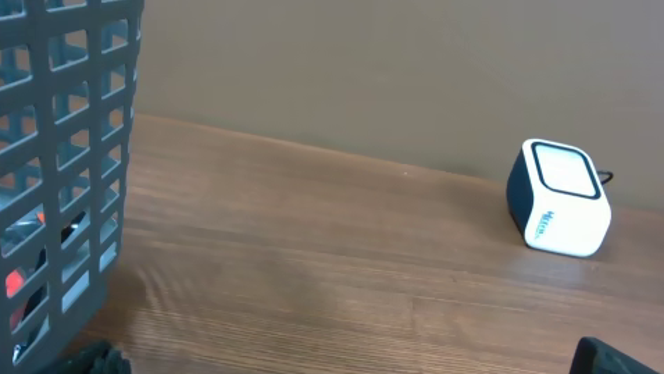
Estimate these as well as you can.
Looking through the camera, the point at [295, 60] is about 61.1 centimetres away.
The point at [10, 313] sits 20.1 centimetres from the camera.
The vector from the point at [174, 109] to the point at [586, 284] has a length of 57.1 centimetres.
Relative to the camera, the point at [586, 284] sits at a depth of 45.0 centimetres.
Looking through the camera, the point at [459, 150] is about 64.9 centimetres away.
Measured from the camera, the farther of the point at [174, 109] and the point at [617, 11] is the point at [174, 109].
